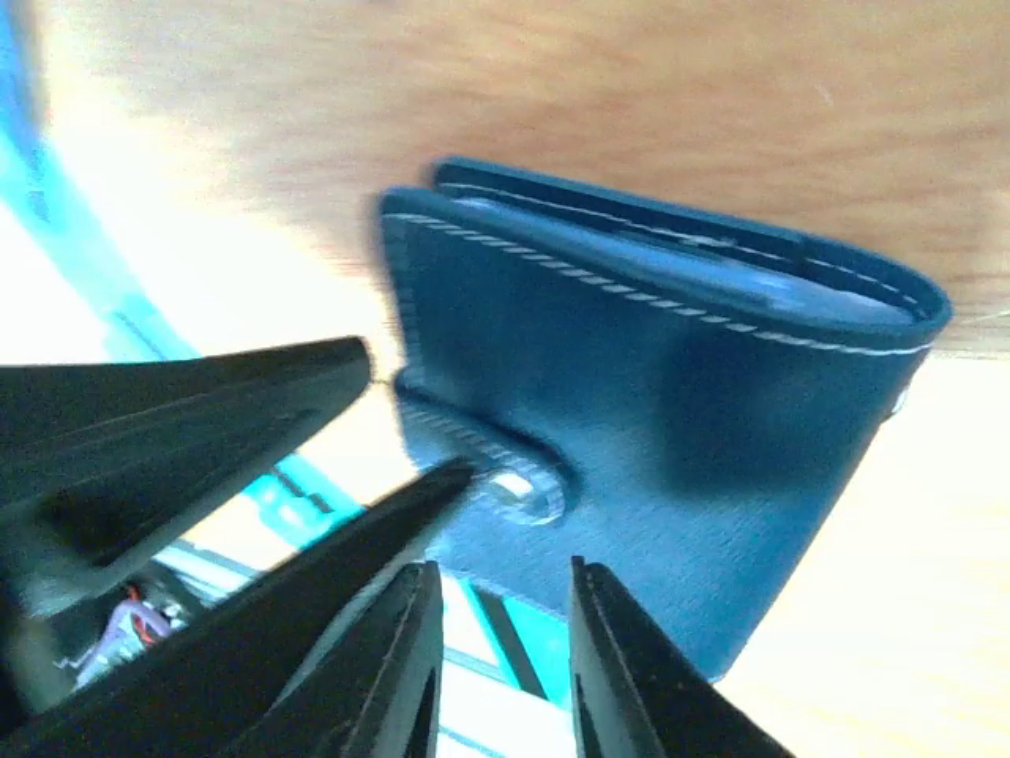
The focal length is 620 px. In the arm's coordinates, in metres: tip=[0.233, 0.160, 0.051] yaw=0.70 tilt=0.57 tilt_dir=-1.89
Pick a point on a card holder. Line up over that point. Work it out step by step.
Card holder: at (665, 425)
Going straight down, the gripper lands at: (564, 494)
Gap right in the image ≈ 0.014 m
Gap up in the image ≈ 0.022 m
Image right, in the arm's axes = (cos(yaw), sin(yaw)) = (cos(0.70), sin(0.70)) = (0.765, 0.644)
Image up, in the arm's axes = (-sin(yaw), cos(yaw)) = (-0.644, 0.765)
Move = gap right · image right + gap up · image up = 0.014 · (0.765, 0.644) + 0.022 · (-0.644, 0.765) = (-0.003, 0.026) m
Target = tip + move = (0.233, 0.160) + (-0.003, 0.026) = (0.230, 0.186) m
Length of the move = √((-0.003)² + 0.026²) = 0.026 m
Lined up before moving (within 0.02 m)? 0.026 ≥ 0.02, so no
